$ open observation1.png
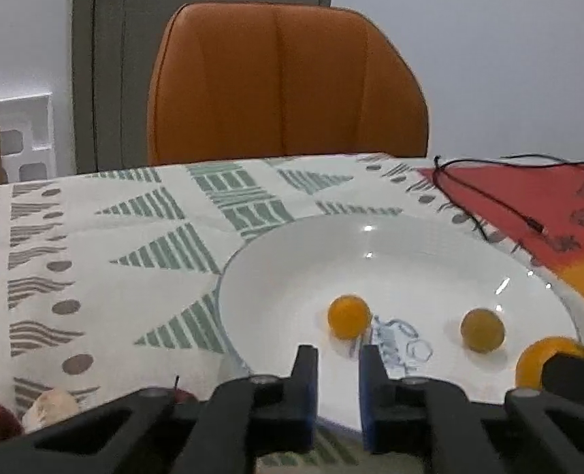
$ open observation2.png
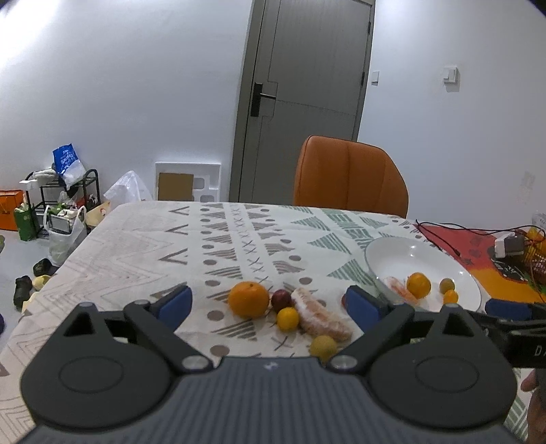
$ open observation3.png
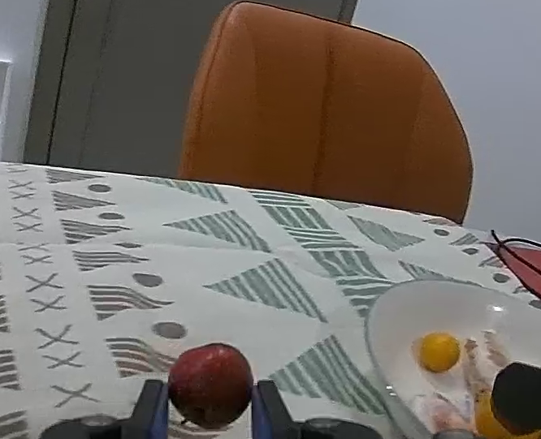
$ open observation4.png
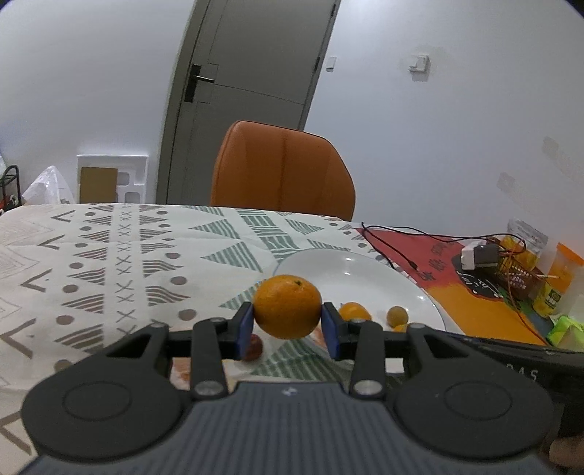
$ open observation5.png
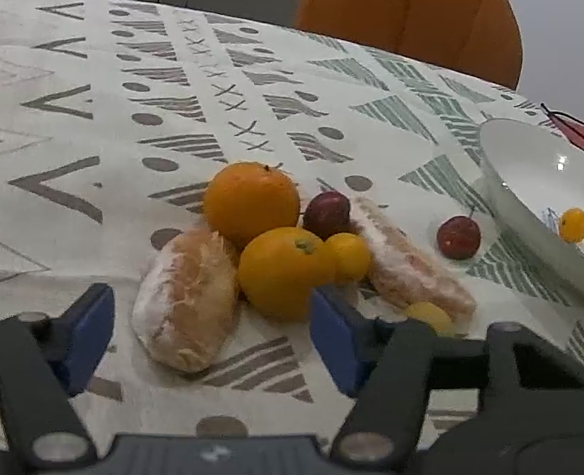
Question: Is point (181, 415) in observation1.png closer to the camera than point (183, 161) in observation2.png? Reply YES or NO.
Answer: YES

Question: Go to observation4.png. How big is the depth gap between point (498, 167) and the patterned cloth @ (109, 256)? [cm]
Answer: 37.8cm

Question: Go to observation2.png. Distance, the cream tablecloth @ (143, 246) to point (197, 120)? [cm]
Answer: 140.0cm

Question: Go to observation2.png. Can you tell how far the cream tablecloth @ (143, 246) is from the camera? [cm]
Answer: 35.1cm

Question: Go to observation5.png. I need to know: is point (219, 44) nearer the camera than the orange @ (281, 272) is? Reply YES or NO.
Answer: NO

